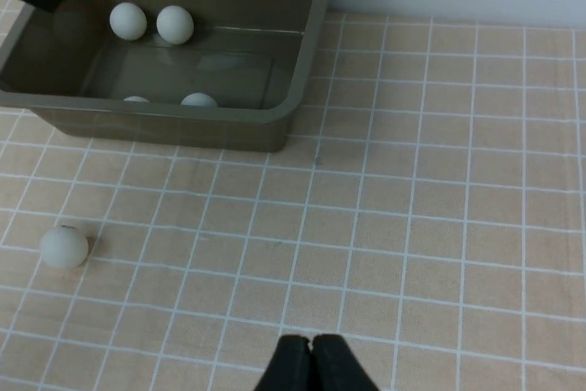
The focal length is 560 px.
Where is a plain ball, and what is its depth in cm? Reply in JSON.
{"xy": [65, 242], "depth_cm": 49.8}
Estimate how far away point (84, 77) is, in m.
0.628
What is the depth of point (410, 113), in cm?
55.7
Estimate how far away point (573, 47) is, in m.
0.571
